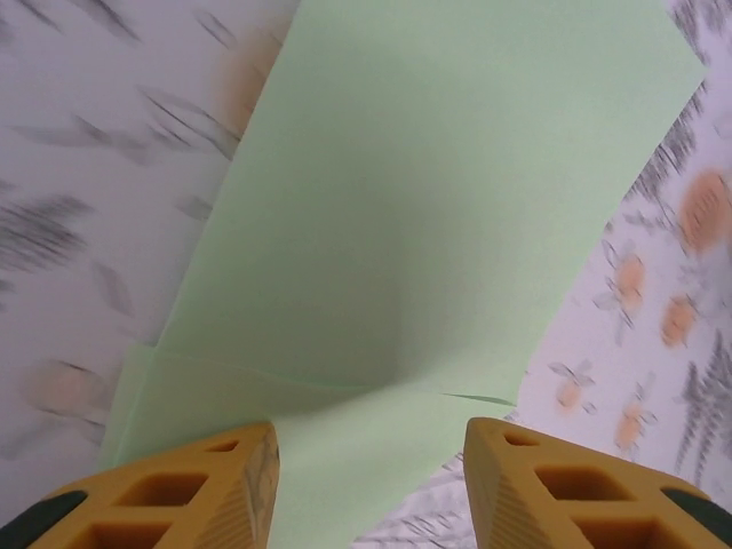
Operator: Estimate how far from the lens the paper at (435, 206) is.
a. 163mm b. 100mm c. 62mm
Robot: b
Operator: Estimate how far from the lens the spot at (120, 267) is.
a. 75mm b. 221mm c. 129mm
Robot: a
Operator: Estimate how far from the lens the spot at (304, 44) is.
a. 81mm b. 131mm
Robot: a
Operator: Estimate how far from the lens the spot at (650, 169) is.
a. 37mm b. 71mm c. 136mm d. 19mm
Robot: c
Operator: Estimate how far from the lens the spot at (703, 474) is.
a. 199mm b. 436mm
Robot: a
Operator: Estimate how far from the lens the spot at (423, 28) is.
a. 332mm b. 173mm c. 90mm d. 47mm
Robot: c
